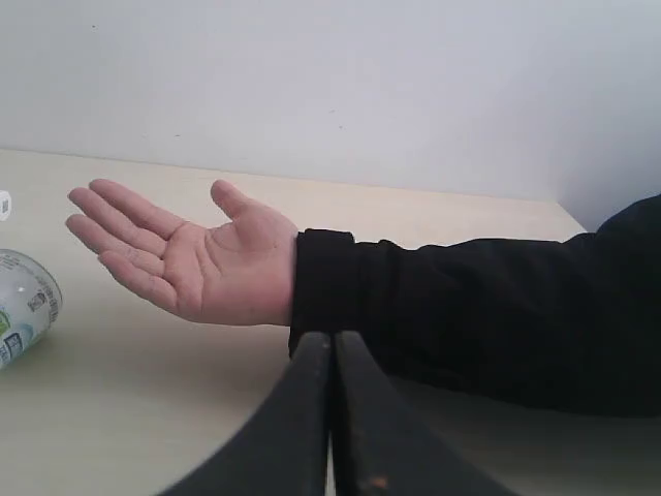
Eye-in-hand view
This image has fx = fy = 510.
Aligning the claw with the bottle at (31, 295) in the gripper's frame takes 19.7 cm left and 8.7 cm down.
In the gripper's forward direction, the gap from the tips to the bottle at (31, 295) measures 20.7 cm.
